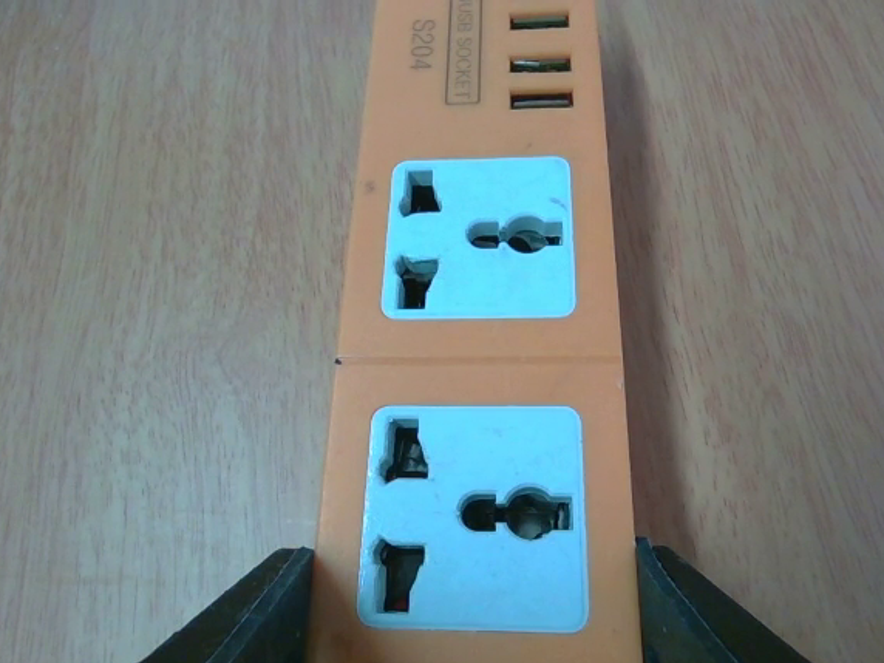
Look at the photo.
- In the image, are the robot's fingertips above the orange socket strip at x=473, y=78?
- No.
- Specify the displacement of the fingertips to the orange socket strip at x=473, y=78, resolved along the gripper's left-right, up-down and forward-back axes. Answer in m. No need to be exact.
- Right by 0.00 metres, up by 0.07 metres, forward by 0.06 metres.
